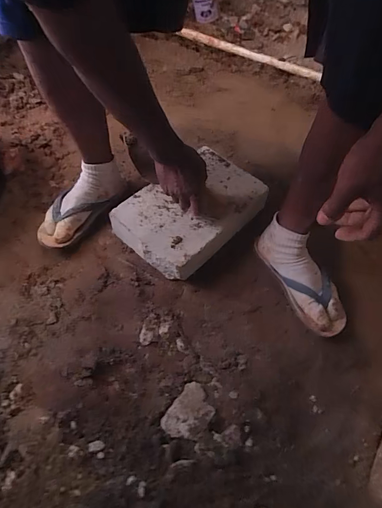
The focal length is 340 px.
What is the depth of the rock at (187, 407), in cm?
55.9
